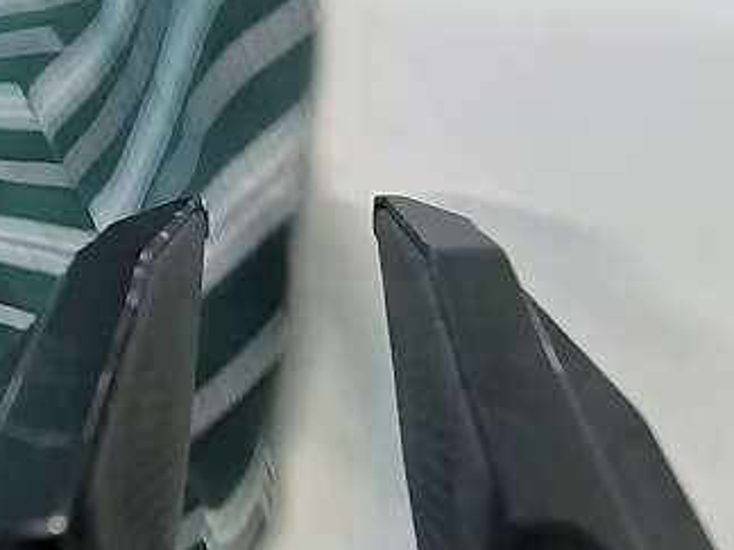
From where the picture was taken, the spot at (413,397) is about 7.8 centimeters away.
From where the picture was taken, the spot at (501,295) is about 7.2 centimeters away.
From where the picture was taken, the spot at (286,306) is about 12.9 centimeters away.
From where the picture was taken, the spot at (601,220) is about 10.7 centimeters away.
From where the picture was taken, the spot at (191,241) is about 8.5 centimeters away.
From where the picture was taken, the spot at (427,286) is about 7.3 centimeters away.
